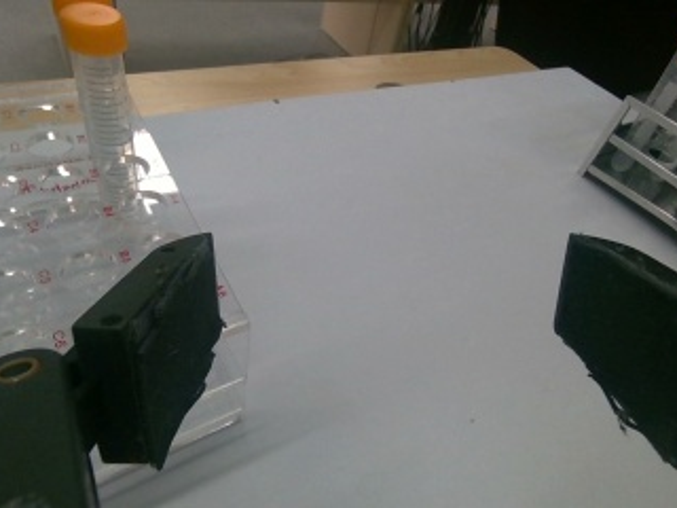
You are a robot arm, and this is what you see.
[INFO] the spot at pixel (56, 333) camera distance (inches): 5.2
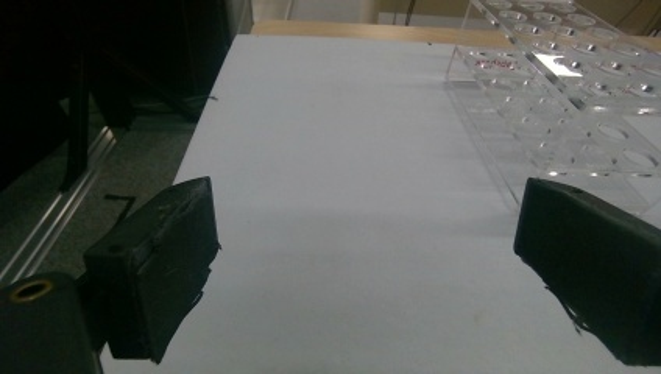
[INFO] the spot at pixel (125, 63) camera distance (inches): 44.7
